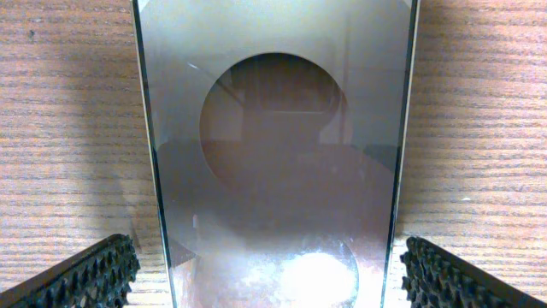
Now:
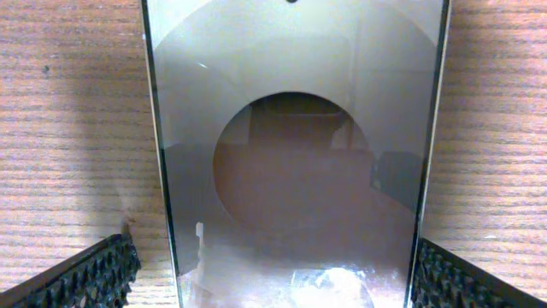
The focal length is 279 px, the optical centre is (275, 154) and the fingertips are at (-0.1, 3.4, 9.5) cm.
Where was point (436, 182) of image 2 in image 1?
[413, 147]
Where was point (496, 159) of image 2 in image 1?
[469, 123]
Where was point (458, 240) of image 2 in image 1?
[436, 203]
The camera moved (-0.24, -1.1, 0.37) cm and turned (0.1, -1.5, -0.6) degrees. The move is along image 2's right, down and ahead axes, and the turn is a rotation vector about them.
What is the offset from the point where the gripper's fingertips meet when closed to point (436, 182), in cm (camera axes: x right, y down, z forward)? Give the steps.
Match in image 1: (413, 147)
Lens distortion: small
Without the rotation = (413, 147) rotated by (-0.1, 1.5, 0.6) degrees = (422, 149)
Shift in y = 149 - 182 = -33 px
Pixels from centre = 149 - 154 = -5 px
Depth = (focal length · move down - pixels from centre · move ahead) / shift = (279 · (-1.1) - (-5) · 0.37) / (-33) = (-306.9 - (-1.85)) / (-33) = -305.05 / (-33) = 9.2 cm
Right of the camera = (x - centre x) · depth / focal length = (436 - 275) · 9.2 / 279 = 5.3 cm
Down from the camera = (y - centre y) · depth / focal length = (182 - 154) · 9.2 / 279 = 0.9 cm
Offset = (right, down, depth) - fingertips = (5.3, 0.9, 9.2) - (-0.1, 3.4, 9.5) = (5.4, -2.5, -0.3) cm
Between the fingers? no
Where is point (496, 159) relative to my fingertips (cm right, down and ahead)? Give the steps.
Match in image 1: (469, 123)
Lens distortion: small
Without the rotation = (469, 123) rotated by (-0.1, 1.5, 0.6) degrees = (480, 125)
Shift in y = 125 - 159 = -34 px
Pixels from centre = 125 - 154 = -29 px
Depth = (focal length · move down - pixels from centre · move ahead) / shift = (279 · (-1.1) - (-29) · 0.37) / (-34) = (-306.9 - (-10.73)) / (-34) = -296.17 / (-34) = 8.7 cm
Right of the camera = (x - centre x) · depth / focal length = (496 - 275) · 8.7 / 279 = 6.9 cm
Down from the camera = (y - centre y) · depth / focal length = (159 - 154) · 8.7 / 279 = 0.2 cm
Offset = (right, down, depth) - fingertips = (6.9, 0.2, 8.7) - (-0.1, 3.4, 9.5) = (7.0, -3.2, -0.8) cm
Between the fingers? no
